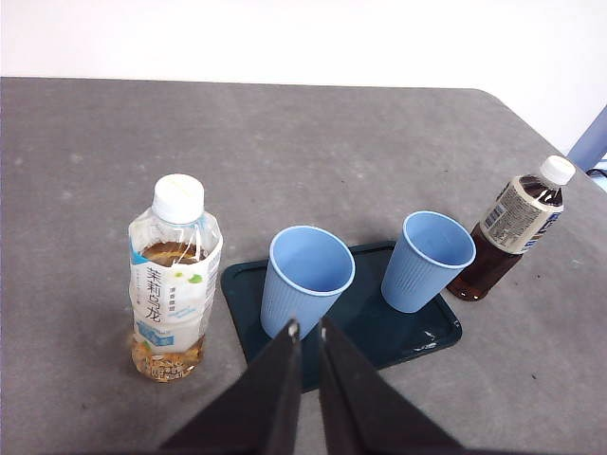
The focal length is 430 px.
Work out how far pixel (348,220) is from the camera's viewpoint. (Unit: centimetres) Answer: It's 62.2 centimetres away.
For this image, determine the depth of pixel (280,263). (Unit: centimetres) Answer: 42.5 centimetres from the camera.
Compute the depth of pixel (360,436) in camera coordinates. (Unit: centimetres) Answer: 6.9 centimetres.
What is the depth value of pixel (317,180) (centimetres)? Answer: The depth is 66.7 centimetres.
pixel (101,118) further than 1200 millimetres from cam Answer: No.
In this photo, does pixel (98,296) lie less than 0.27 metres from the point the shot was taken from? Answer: No.
